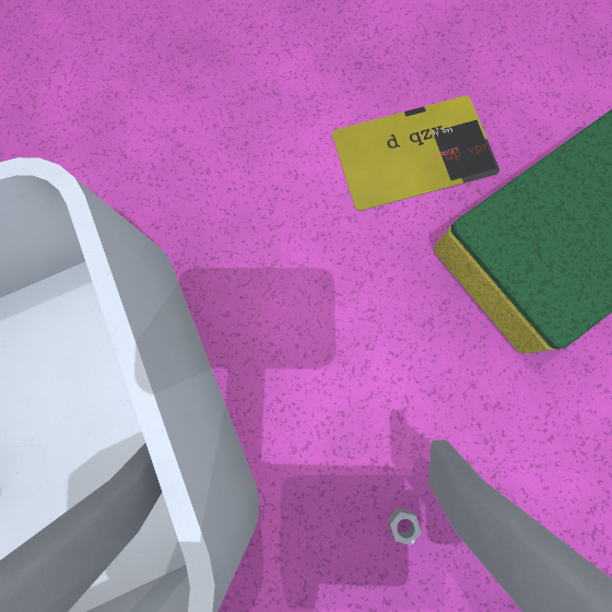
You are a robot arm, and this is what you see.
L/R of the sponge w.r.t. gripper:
Right
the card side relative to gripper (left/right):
Right
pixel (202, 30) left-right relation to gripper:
Left
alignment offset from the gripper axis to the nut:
Right 2.0 inches and down 2.2 inches
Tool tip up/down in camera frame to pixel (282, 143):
Up
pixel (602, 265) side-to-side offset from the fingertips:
Right 5.3 inches
